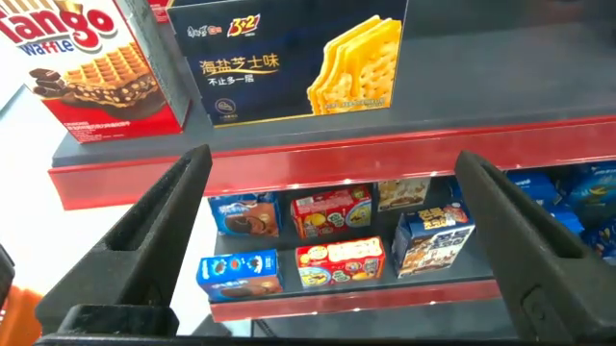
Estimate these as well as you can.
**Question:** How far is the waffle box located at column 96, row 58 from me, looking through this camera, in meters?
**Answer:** 0.207 m

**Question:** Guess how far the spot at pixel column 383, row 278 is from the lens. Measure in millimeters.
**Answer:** 541 mm

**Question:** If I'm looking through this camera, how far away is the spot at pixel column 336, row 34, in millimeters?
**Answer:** 212 mm

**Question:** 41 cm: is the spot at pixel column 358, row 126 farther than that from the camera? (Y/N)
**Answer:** N

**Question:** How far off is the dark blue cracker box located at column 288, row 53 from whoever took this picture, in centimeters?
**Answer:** 22.1 cm

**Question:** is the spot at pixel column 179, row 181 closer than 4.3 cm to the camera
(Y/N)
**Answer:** N

